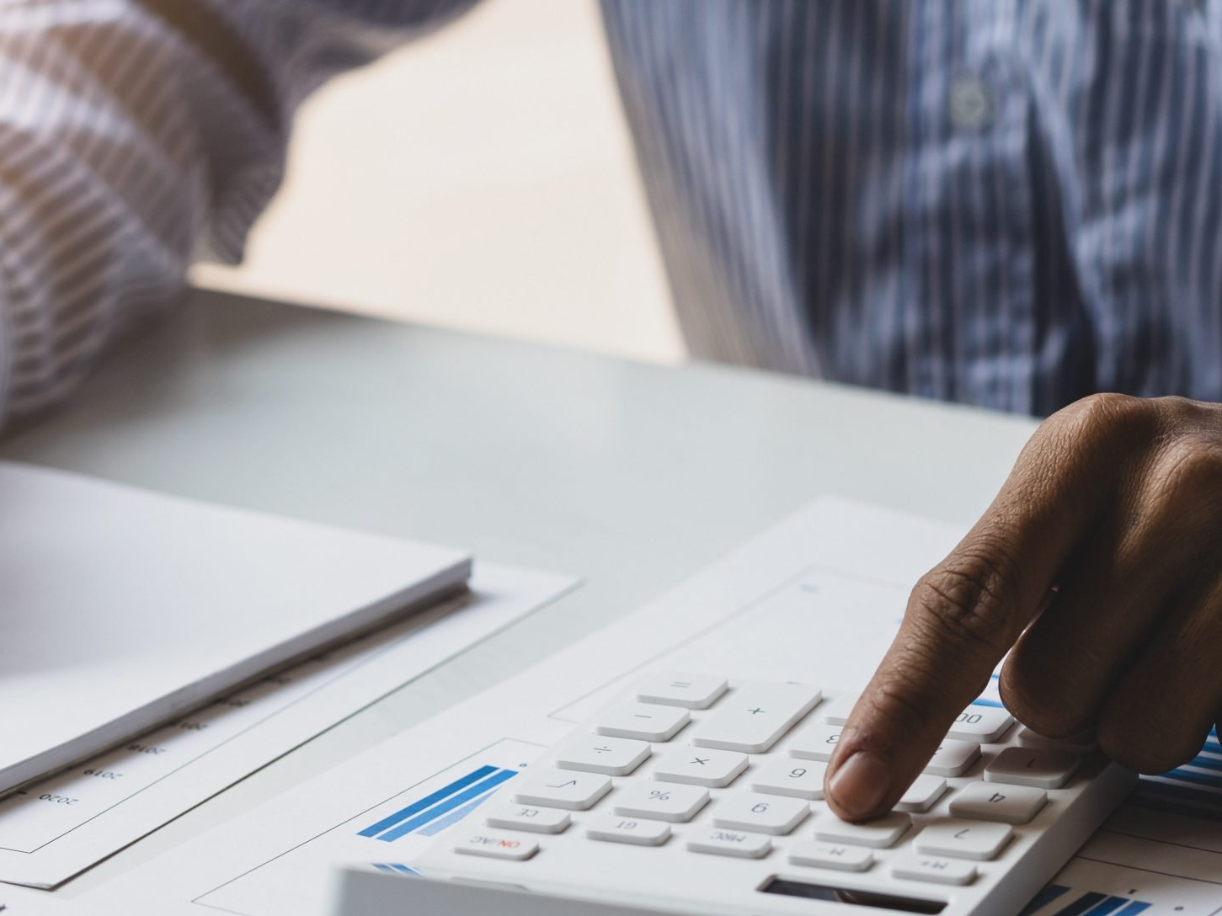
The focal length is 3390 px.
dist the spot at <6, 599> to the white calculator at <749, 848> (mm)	250
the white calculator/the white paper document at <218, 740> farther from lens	white paper document
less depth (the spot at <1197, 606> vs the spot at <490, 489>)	spot at <1197, 606>
